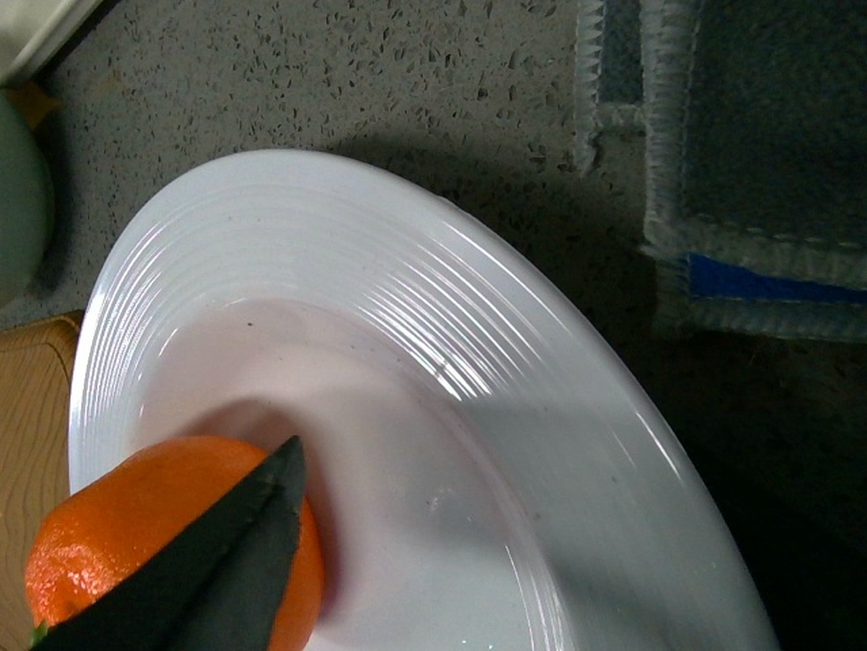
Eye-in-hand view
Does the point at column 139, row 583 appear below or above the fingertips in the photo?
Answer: below
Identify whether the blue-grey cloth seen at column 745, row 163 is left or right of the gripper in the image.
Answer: right
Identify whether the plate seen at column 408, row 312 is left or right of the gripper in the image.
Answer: left
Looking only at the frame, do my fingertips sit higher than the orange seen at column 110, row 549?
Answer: yes
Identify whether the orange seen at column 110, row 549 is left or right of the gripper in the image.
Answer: left
